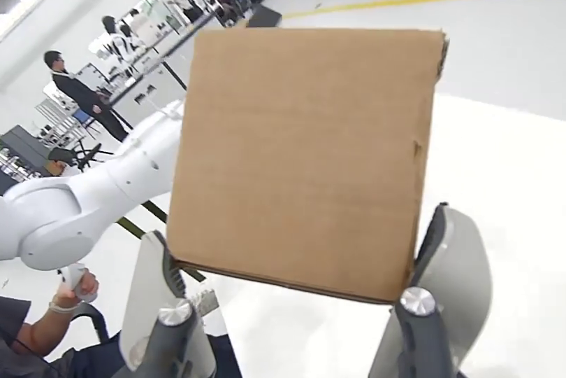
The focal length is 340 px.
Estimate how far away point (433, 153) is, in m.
0.558
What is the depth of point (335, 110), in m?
0.098
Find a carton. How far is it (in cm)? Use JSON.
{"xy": [300, 155], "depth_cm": 10.0}
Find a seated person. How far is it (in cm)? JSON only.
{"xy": [18, 373], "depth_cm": 67.1}
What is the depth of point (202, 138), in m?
0.106
